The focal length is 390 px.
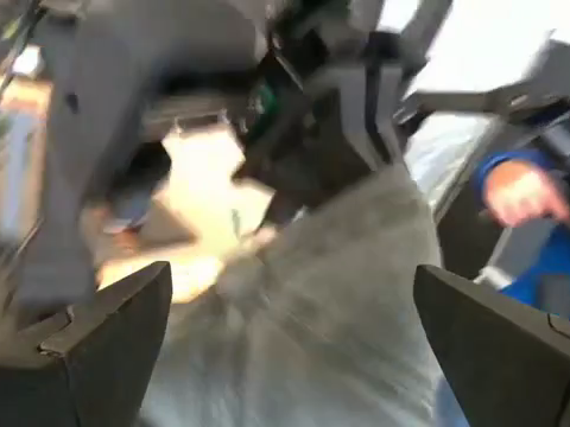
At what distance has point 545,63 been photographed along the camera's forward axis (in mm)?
1960

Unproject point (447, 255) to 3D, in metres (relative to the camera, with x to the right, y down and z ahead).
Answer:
(0.935, 0.245, 2.263)

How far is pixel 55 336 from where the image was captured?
0.201 ft

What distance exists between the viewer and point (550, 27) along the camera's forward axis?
1.932 meters

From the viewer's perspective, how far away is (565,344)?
66 millimetres

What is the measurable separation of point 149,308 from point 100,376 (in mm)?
22

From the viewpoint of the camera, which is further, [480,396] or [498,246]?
[498,246]

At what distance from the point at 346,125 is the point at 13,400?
0.123m

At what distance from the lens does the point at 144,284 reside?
0.086 metres

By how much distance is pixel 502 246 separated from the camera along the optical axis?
5.395 ft

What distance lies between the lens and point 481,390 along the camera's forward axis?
0.270ft

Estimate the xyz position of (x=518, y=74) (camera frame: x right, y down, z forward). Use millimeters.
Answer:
(1187, -711, 2006)

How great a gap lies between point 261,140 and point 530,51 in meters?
2.339

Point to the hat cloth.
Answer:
(301, 320)

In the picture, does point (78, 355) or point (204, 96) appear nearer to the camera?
point (78, 355)

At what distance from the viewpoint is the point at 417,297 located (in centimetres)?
11.0

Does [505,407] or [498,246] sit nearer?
[505,407]

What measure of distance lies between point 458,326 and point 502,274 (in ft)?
5.701
